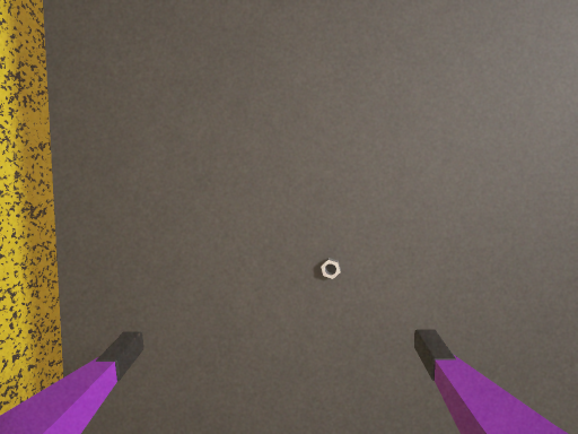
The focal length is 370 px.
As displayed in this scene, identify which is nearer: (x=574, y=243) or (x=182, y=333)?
(x=574, y=243)

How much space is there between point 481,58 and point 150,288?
14.74 inches

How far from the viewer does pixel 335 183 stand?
341 millimetres

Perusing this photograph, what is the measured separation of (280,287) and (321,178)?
0.370 ft

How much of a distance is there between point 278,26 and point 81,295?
34.1 centimetres

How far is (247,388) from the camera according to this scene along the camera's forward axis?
1.255 feet

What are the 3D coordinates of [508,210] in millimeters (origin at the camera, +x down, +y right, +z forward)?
(-5, 187, 318)

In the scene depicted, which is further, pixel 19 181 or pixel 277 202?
pixel 19 181

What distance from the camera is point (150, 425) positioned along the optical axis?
0.409 meters

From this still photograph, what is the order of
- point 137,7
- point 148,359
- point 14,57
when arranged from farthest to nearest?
point 14,57, point 148,359, point 137,7

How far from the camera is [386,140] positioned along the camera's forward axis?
0.328 metres

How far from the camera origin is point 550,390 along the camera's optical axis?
330mm

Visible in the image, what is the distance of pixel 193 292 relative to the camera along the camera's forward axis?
38.0cm

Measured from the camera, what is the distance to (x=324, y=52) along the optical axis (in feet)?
1.078

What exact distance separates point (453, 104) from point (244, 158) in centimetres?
18.9

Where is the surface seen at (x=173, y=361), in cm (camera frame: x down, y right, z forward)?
(15.2, -12.2, 39.4)

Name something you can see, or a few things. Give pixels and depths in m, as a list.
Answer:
- nut [331,274]: 0.347 m

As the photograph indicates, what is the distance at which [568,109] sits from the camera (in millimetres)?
301
